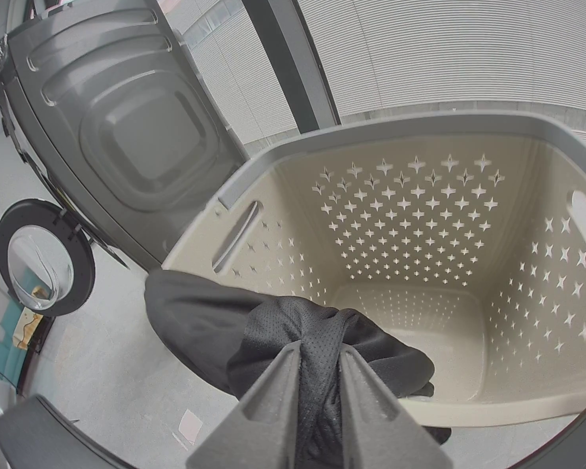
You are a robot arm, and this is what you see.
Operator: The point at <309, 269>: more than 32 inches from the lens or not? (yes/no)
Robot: No
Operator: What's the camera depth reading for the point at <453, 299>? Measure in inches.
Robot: It's 12.6 inches away.
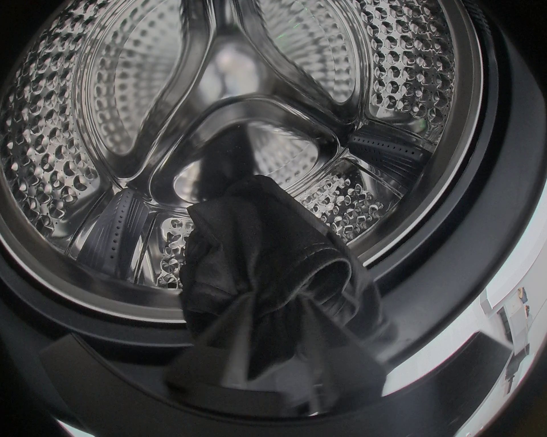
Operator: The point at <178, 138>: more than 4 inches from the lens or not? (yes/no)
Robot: Yes
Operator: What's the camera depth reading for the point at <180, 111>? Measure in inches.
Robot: It's 5.7 inches away.
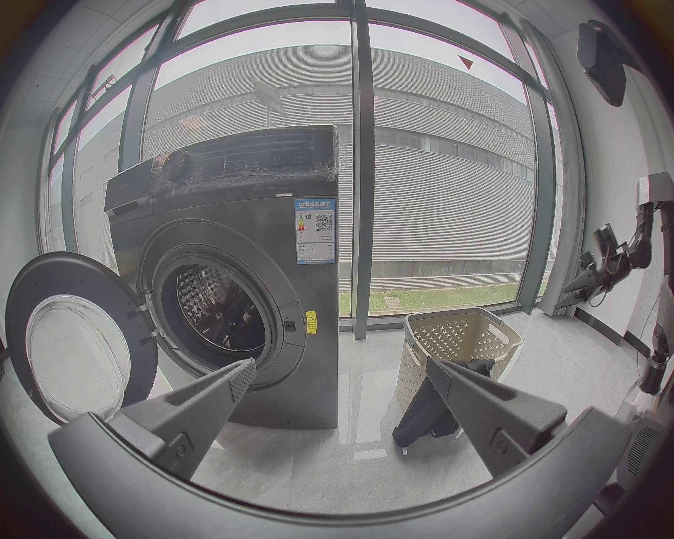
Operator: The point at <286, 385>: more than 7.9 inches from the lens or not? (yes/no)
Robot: Yes
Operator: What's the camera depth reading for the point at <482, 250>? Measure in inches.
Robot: It's 40.9 inches away.
